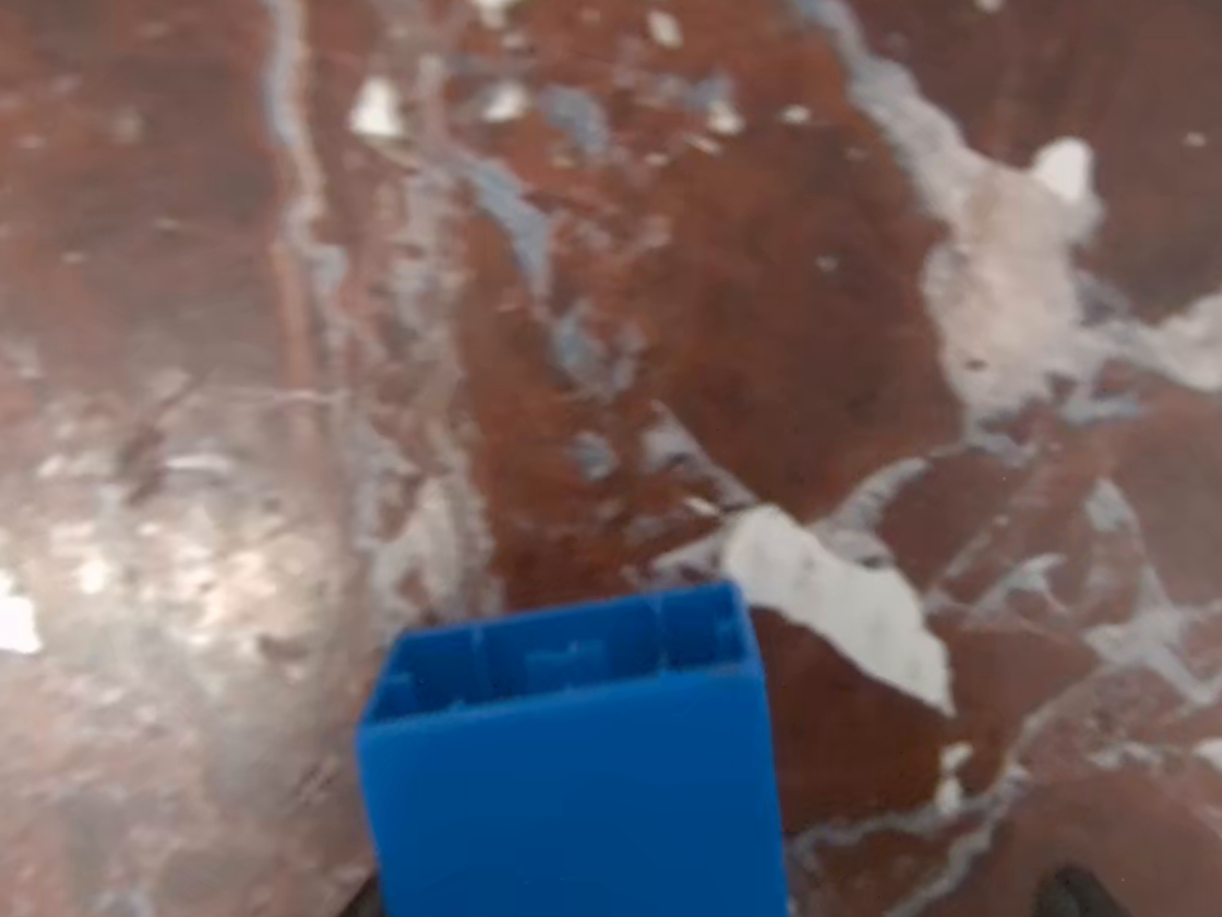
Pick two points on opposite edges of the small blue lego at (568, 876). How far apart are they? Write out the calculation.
Physical span ≈ 3.1 cm
Endpoints: (385, 908), (781, 840)
Span in the image = √((781 − 385)² + (908 − 840)²) = 402 px
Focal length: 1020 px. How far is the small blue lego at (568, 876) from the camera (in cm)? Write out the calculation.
Distance from the camera = focal length × physical span ÷ span in the image = 1020 × 3.1 ÷ 402 = 7.9 cm
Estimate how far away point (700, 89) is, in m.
0.085
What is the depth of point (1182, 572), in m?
0.098
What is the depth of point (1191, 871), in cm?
10.5
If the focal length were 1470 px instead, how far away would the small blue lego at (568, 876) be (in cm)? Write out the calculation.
Distance from the camera = focal length × physical span ÷ span in the image = 1470 × 3.1 ÷ 402 = 11.3 cm
